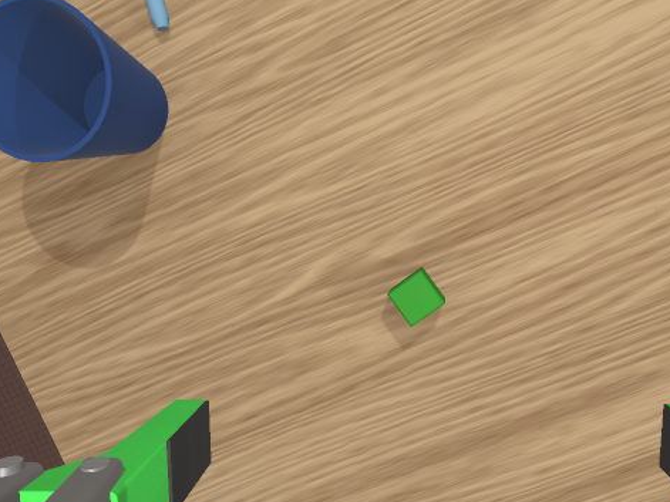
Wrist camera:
line length the plug at [154, 0] to the cup at [56, 84]: 8.3 cm
the cube at [417, 296] / the point at [619, 211] distance: 13.9 cm
the cup at [56, 84] depth: 36.8 cm
depth to the cube at [417, 296]: 32.8 cm
